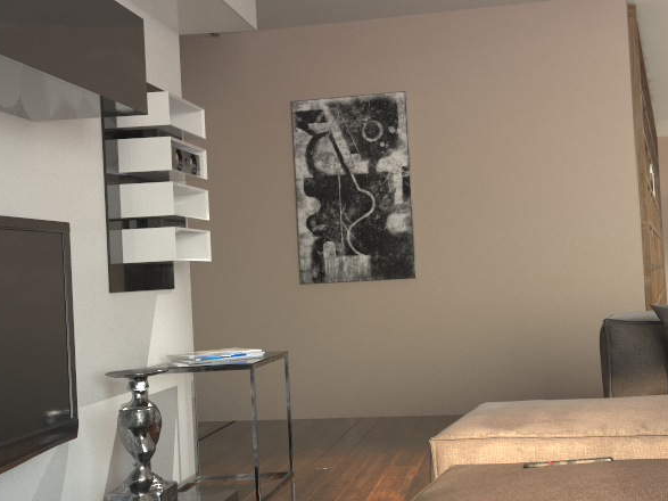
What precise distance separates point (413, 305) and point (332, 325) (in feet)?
1.78

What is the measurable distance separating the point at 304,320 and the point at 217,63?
5.80ft

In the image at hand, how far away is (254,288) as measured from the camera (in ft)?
21.7

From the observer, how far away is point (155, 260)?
4148 millimetres

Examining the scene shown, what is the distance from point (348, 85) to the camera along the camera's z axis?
640cm

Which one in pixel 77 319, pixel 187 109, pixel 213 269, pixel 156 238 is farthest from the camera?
pixel 213 269

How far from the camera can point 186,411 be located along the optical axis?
4.83m

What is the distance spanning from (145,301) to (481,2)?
288 centimetres

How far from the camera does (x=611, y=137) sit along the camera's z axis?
5.83 meters

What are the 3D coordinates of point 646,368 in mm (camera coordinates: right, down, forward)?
(1118, 426, 3482)

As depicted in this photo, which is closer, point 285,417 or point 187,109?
point 187,109

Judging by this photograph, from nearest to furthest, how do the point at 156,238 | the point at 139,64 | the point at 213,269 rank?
the point at 139,64 < the point at 156,238 < the point at 213,269

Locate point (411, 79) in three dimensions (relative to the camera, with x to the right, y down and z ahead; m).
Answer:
(0.48, -1.07, 6.26)

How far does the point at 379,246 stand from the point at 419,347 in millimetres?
679

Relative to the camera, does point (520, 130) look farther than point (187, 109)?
Yes

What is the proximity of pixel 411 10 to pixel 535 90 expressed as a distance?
2.99 feet

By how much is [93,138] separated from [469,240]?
277cm

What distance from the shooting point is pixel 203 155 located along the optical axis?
4.59m

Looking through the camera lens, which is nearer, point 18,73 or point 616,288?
point 18,73

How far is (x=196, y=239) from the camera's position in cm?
459

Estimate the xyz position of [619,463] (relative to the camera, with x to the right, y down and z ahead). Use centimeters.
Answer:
(63, 48, 216)

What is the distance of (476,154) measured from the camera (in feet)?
20.1

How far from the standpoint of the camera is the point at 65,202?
373 centimetres
